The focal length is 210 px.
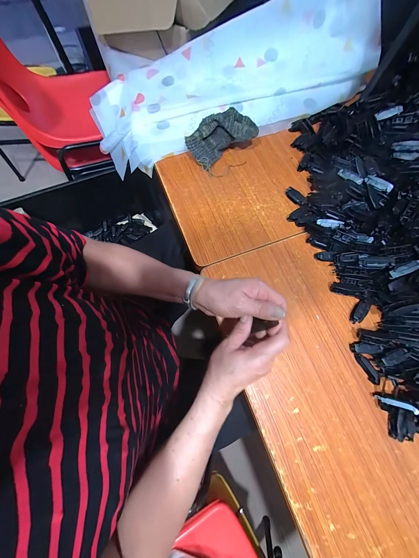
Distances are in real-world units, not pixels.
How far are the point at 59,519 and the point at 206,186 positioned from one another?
19.62 inches

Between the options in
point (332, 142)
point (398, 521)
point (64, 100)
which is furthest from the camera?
point (64, 100)

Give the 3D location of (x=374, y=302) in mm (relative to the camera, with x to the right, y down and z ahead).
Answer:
(293, 42, 372)

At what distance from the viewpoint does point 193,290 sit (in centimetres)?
28.8

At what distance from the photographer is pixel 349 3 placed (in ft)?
1.411

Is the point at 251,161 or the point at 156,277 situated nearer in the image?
the point at 156,277

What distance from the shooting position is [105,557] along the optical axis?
0.218 metres

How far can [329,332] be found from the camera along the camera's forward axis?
37.3 centimetres

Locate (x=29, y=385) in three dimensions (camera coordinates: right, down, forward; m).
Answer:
(-0.154, 0.092, 0.180)

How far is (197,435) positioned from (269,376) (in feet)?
0.475

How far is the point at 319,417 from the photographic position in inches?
13.05

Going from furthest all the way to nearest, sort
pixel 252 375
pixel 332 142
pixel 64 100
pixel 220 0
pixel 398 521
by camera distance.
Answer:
pixel 64 100 > pixel 220 0 > pixel 332 142 > pixel 398 521 > pixel 252 375

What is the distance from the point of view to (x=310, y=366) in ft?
1.165

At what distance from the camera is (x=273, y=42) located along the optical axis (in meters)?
0.475

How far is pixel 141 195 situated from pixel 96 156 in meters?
0.211

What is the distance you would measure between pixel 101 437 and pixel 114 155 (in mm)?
621

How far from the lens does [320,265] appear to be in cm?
41.1

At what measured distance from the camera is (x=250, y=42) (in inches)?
18.67

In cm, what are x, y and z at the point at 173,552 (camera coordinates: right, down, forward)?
(-6.9, 52.2, 40.0)

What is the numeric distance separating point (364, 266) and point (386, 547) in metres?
0.398

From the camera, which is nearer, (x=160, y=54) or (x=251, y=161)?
(x=251, y=161)

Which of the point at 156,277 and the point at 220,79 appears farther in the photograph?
the point at 220,79

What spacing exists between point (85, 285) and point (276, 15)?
687mm
